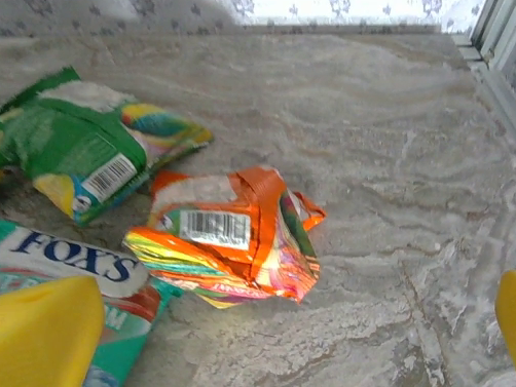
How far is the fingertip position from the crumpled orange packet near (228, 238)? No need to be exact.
11 cm
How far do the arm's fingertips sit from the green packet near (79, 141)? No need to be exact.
25 cm
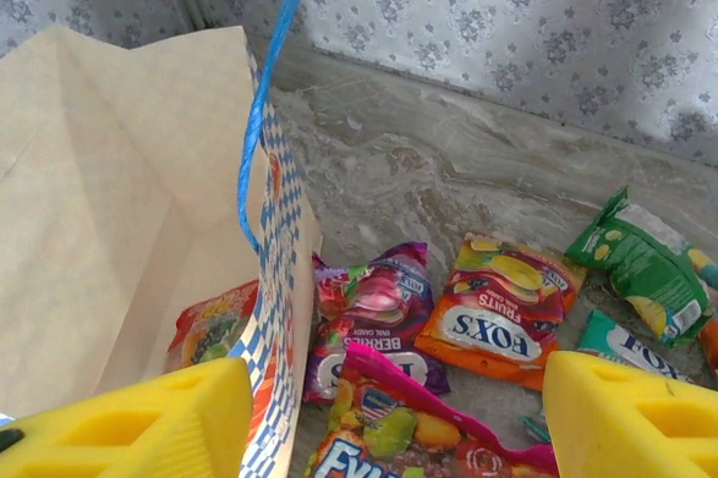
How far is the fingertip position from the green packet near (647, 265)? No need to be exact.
44 cm
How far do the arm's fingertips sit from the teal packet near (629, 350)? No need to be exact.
40 cm
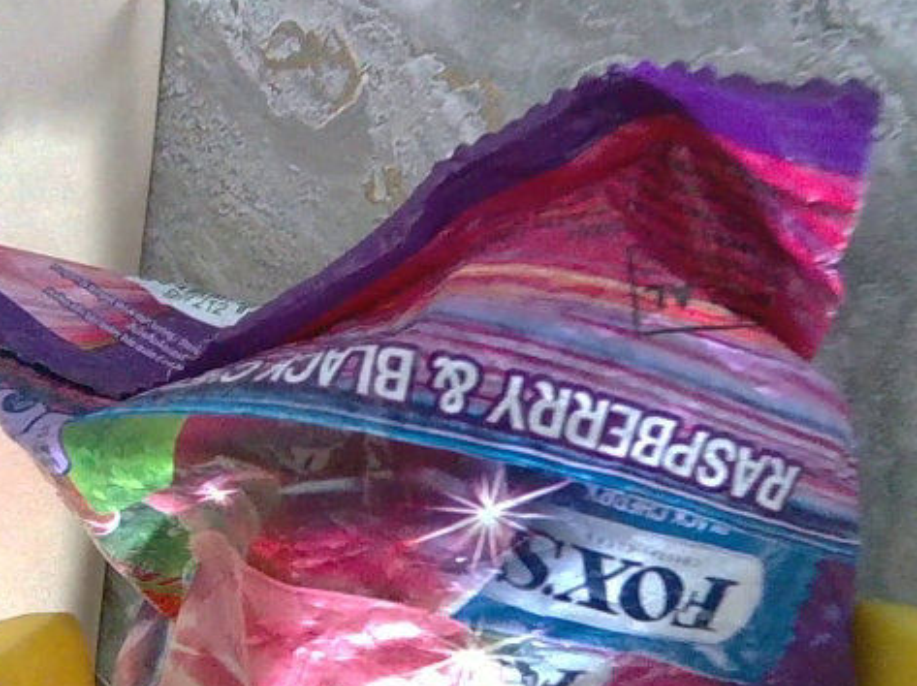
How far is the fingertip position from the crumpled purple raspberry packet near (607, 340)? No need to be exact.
5 cm
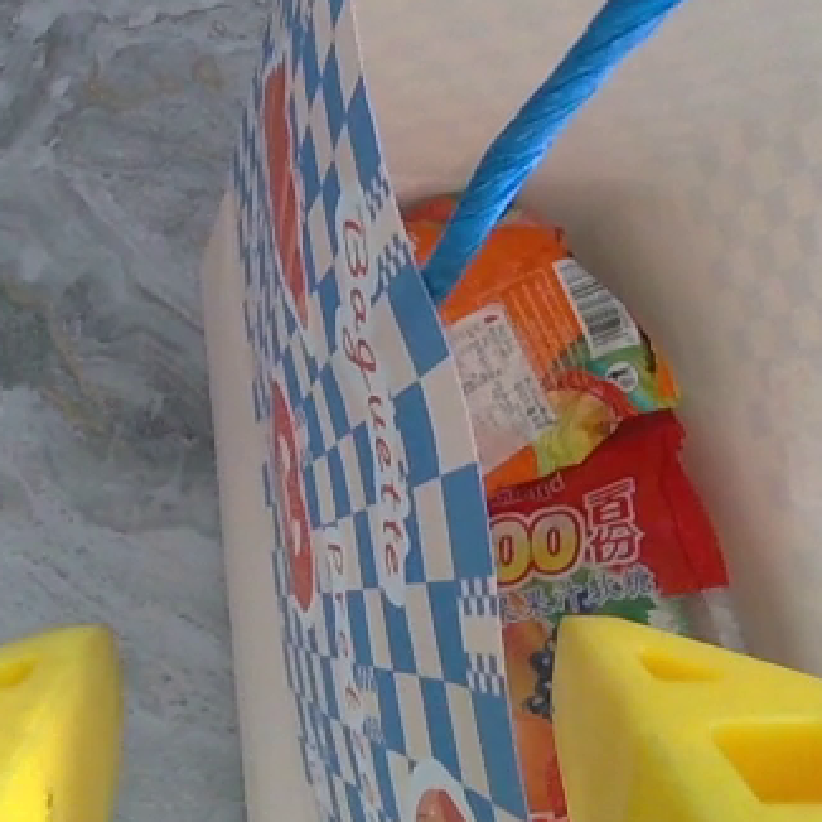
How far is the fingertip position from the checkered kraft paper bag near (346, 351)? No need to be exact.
7 cm
